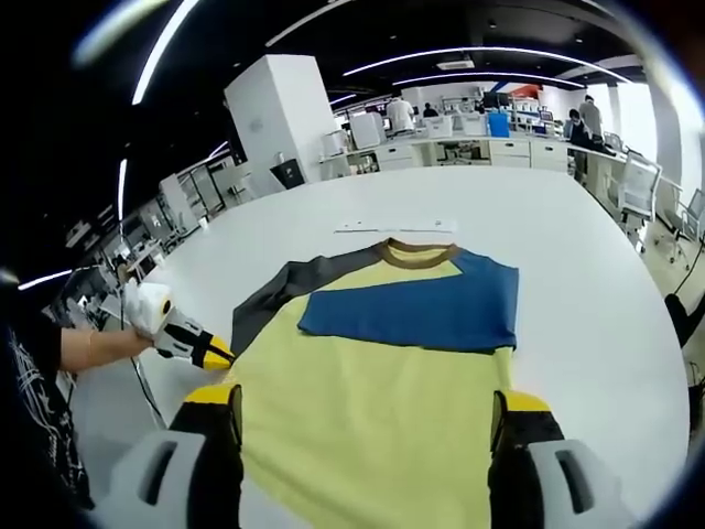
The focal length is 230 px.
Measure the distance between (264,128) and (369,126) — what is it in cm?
140.5

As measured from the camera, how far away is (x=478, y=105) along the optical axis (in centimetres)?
414.6

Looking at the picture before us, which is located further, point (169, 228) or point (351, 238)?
point (169, 228)

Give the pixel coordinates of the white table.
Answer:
(595, 320)

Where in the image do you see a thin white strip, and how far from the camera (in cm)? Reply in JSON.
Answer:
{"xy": [397, 226], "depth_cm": 51.6}

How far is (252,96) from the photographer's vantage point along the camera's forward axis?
2.027 m

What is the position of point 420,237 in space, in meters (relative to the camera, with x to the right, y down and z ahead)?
(0.114, -0.089, 0.452)

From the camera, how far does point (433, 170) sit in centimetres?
86.7

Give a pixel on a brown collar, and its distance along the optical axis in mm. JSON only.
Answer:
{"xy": [416, 256], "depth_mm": 395}

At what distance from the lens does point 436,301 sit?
0.300 metres

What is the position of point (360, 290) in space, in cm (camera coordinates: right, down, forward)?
(-0.5, 1.4, 36.3)

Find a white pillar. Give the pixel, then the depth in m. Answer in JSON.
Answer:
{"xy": [286, 121], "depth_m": 2.150}

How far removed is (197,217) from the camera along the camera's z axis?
189.59 inches

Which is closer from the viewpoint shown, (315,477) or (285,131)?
(315,477)

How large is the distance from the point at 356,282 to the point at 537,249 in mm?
330

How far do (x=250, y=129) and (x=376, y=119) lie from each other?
1.750m

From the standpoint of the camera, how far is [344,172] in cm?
278.9

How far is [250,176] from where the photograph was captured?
287.3 cm

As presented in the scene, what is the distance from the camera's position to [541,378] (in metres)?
0.173

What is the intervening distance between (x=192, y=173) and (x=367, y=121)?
212.55 inches

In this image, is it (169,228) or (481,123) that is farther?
(169,228)

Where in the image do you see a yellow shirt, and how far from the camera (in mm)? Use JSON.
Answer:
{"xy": [375, 386], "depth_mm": 230}
